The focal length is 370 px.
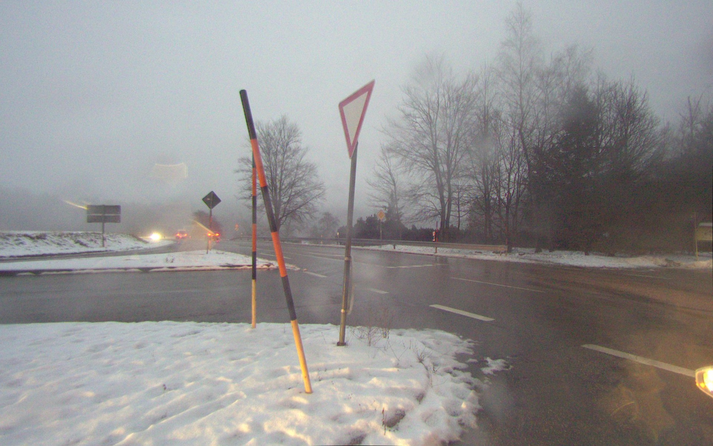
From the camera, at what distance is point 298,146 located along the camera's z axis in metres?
46.1

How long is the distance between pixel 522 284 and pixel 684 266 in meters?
12.2

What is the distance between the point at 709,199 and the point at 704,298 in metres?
26.0

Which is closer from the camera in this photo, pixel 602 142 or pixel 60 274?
pixel 60 274

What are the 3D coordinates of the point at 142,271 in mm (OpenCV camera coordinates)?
(-6512, 1310, 10971)

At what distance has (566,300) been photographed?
25.7 feet

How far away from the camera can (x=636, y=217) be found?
78.9 ft

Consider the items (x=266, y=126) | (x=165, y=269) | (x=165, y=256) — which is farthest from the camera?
(x=165, y=256)

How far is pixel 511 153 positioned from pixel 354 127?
20.2 m

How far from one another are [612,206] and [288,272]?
23343 mm

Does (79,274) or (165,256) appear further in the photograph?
(165,256)

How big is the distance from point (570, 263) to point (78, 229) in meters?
37.3

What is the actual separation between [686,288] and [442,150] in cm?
2470

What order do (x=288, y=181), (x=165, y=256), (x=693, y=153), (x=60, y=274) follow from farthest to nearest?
(x=288, y=181), (x=693, y=153), (x=165, y=256), (x=60, y=274)

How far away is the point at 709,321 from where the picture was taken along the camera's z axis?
618 centimetres

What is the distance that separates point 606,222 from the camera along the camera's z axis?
2290 cm

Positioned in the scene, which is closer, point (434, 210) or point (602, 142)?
point (602, 142)

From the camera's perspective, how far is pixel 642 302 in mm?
7599

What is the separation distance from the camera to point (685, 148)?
27.2 meters

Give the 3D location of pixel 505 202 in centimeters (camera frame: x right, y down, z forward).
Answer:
(982, -149, 2446)

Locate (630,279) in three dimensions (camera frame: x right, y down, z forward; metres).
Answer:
(8.17, 1.56, 11.02)

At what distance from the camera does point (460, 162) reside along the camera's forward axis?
2813 cm

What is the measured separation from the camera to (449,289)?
29.3 feet
